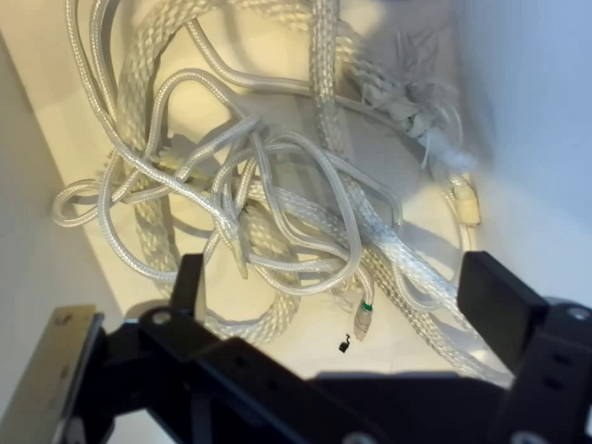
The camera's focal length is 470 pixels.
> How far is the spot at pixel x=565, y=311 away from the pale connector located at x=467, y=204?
About 187 millimetres.
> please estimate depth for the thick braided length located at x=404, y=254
299 millimetres, roughly.
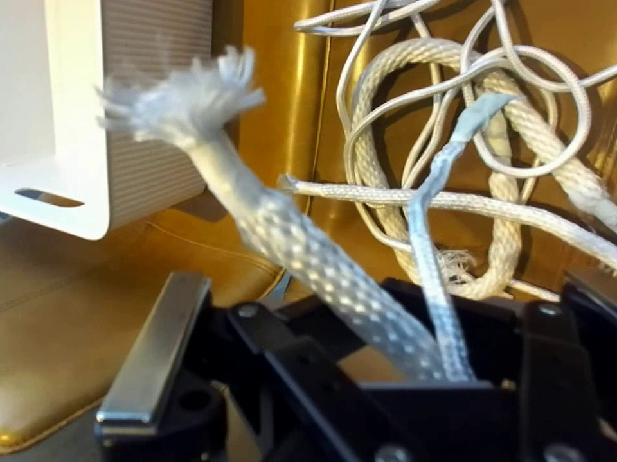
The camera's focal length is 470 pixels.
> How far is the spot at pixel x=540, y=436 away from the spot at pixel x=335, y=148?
About 374 millimetres.
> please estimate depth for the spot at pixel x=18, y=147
593 millimetres, roughly.
